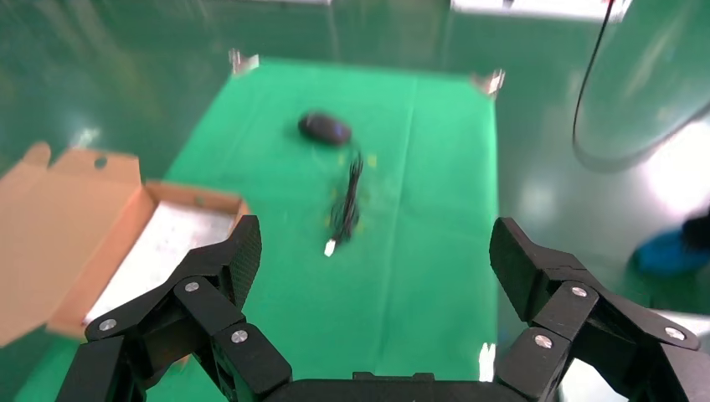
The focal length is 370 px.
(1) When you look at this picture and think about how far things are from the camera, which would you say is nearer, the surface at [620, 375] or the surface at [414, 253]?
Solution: In the comparison between the surface at [620, 375] and the surface at [414, 253], the closer to the camera is the surface at [620, 375].
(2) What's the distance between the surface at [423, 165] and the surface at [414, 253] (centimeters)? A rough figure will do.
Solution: The real-world distance between the surface at [423, 165] and the surface at [414, 253] is approximately 18 centimetres.
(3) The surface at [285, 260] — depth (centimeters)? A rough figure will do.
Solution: The distance from the camera to the surface at [285, 260] is 56 centimetres.
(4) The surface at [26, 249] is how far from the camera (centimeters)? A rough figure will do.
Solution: The distance between the camera and the surface at [26, 249] comes out to 56 centimetres.
